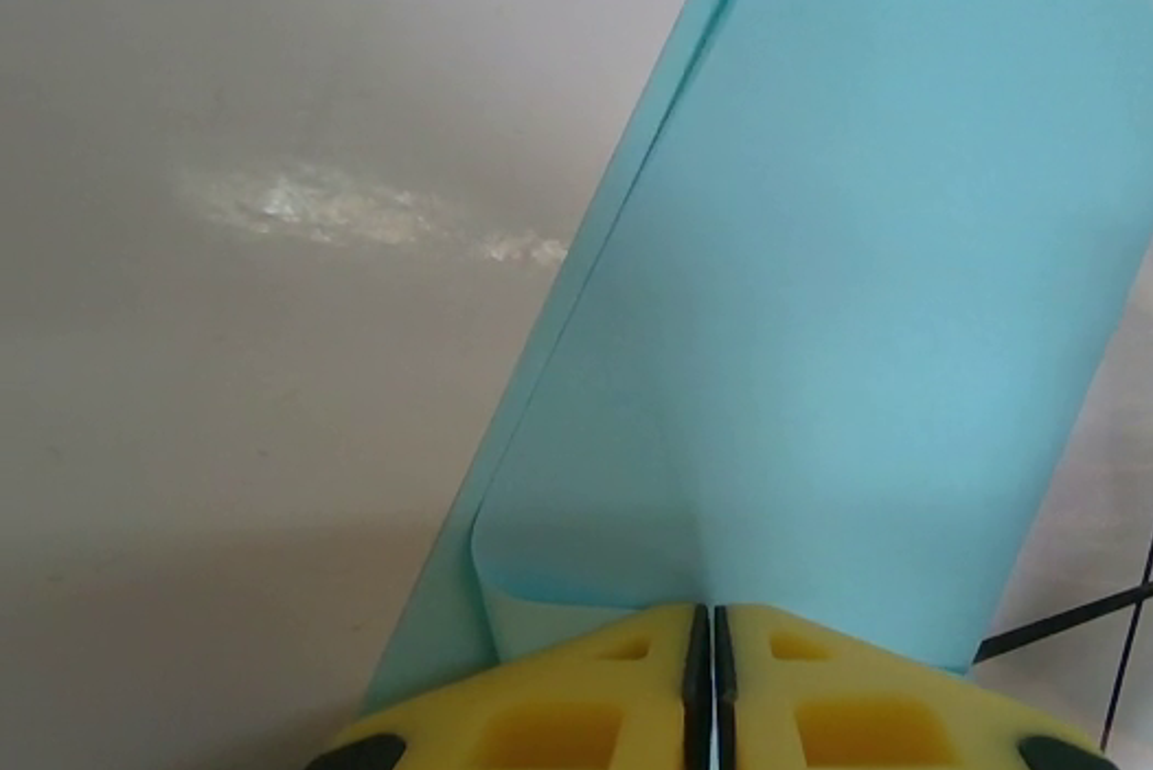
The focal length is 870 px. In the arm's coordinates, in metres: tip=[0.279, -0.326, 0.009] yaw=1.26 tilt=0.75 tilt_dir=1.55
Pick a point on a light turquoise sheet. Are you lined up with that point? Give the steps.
Light turquoise sheet: pixel (816, 347)
Going straight down, the gripper lands at: (695, 631)
Offset right in the image ≈ 0.017 m
Offset up in the image ≈ 0.030 m
Image right, in the arm's axes = (cos(yaw), sin(yaw)) = (cos(1.26), sin(1.26)) = (0.306, 0.952)
Image up, in the arm's axes = (-sin(yaw), cos(yaw)) = (-0.952, 0.306)
Move = offset right × image right + offset up × image up = 0.017 × (0.306, 0.952) + 0.030 × (-0.952, 0.306) = (-0.023, 0.025) m
New position = tip + move = (0.279, -0.326) + (-0.023, 0.025) = (0.256, -0.301) m
Length of the move = √((-0.023)² + 0.025²) = 0.034 m
Lined up (within 0.02 m)? 0.034 ≥ 0.02, so no
